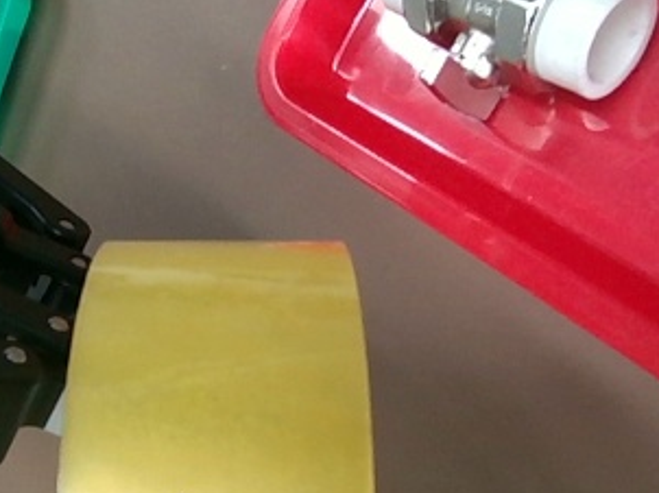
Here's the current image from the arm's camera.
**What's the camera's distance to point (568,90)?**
320 millimeters

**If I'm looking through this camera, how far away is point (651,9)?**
313 millimeters

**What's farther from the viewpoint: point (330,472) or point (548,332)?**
point (548,332)

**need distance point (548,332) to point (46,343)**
211 millimeters

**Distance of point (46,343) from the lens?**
188 millimeters

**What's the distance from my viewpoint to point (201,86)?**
475 millimeters

